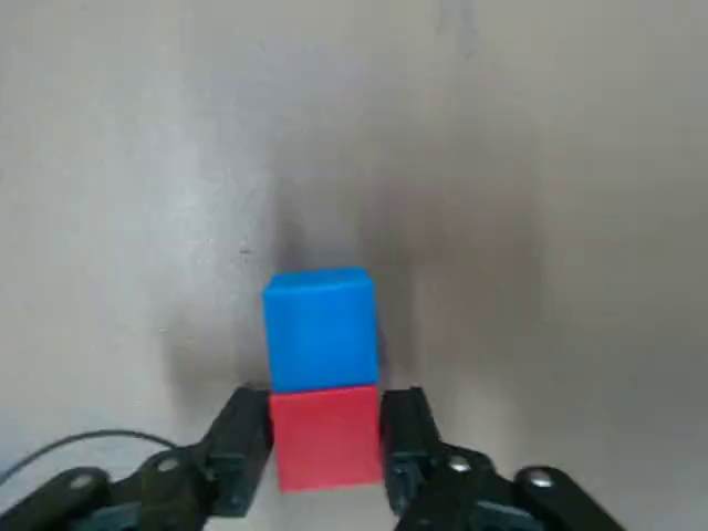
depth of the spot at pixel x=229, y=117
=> 15.8 cm
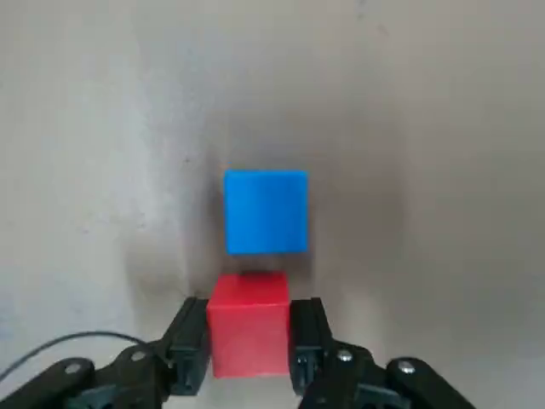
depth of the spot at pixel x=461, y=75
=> 17.5 cm
